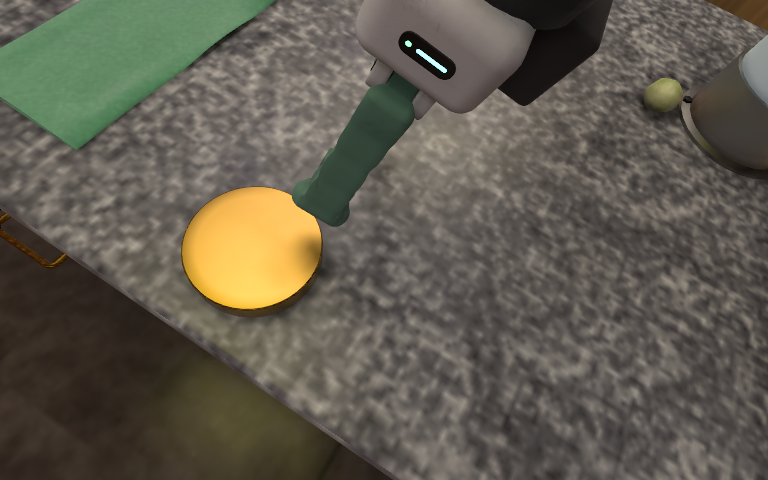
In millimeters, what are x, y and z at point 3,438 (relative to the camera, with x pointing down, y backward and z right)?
(446, -917, -855)

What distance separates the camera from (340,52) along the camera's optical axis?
1.076 ft

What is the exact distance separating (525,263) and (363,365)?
0.125 meters

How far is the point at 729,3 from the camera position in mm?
1412

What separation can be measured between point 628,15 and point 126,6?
45.5cm

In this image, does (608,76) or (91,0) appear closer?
(91,0)

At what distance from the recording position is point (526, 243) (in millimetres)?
276

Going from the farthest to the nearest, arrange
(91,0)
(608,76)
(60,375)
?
1. (60,375)
2. (608,76)
3. (91,0)

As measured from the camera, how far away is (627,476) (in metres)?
0.221

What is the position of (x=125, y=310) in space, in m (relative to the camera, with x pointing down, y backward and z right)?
(0.185, -1.071, -0.678)

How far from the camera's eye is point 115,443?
0.943 m

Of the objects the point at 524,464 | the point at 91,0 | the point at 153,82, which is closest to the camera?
the point at 524,464

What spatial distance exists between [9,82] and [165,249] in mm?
163

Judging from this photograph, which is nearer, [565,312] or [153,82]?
[565,312]

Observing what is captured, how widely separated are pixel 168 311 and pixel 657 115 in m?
0.403

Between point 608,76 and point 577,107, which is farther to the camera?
point 608,76

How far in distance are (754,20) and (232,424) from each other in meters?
1.764

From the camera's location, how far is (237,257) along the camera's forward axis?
0.227 meters

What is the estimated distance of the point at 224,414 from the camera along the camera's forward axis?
1.001 metres

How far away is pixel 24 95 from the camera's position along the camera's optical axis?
265 mm

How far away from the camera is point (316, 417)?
0.213 metres

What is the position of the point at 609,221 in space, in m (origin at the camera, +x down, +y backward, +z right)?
(-0.013, -0.294, 0.163)

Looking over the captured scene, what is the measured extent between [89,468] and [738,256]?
3.991 feet
